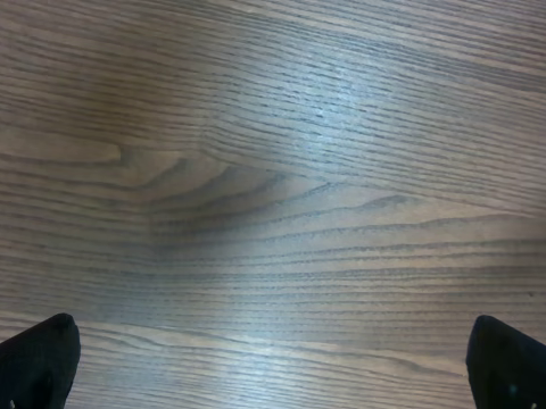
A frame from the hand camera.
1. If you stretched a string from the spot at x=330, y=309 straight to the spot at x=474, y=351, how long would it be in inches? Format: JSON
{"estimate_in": 7.3}
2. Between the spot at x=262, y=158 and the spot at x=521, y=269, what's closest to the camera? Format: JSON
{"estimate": "spot at x=262, y=158"}
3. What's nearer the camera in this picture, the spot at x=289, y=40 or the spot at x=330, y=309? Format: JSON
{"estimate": "spot at x=289, y=40"}
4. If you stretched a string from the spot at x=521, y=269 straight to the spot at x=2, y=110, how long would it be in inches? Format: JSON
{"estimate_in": 14.5}
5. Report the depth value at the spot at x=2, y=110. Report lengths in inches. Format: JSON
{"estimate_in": 8.3}
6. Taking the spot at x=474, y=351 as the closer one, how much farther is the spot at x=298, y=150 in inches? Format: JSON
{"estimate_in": 5.9}
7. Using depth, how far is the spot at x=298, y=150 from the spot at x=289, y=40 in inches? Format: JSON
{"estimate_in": 2.6}
